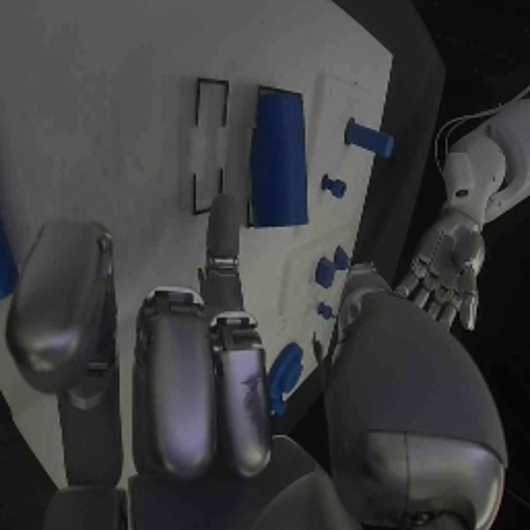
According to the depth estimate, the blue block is 144mm from the camera.
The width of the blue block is 30mm.
